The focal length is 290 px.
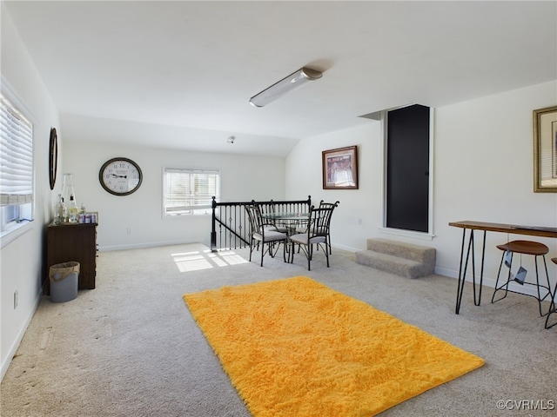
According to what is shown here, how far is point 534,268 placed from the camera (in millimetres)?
3244

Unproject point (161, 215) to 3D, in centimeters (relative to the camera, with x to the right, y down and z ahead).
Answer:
(-244, 15, 607)

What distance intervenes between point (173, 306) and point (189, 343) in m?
0.81

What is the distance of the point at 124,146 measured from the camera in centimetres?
566

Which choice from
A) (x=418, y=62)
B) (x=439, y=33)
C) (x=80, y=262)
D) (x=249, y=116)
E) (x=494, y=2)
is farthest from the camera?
(x=249, y=116)

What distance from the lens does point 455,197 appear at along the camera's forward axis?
3.96 meters

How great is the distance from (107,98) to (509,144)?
16.1 feet

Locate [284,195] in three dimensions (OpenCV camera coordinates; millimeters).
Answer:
(149, -332, 7656)

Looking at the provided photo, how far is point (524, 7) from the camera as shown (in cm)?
184

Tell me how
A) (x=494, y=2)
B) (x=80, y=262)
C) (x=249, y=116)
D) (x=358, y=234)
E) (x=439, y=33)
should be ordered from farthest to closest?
(x=358, y=234), (x=249, y=116), (x=80, y=262), (x=439, y=33), (x=494, y=2)

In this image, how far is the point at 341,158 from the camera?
5762 millimetres

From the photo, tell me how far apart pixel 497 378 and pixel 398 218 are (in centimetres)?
325

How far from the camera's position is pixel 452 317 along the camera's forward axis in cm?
270

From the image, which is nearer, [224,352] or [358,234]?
[224,352]

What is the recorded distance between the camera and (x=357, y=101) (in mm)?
3859

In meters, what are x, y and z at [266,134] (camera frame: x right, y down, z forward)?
(-0.25, -1.56, 6.09)

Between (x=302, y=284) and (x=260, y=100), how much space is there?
233 cm

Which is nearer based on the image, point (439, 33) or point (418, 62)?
point (439, 33)

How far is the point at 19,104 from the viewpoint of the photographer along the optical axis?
7.13 ft

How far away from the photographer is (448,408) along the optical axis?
1.56m

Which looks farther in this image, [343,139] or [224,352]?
[343,139]

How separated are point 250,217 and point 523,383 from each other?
3787mm

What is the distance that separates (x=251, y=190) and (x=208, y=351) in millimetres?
5270
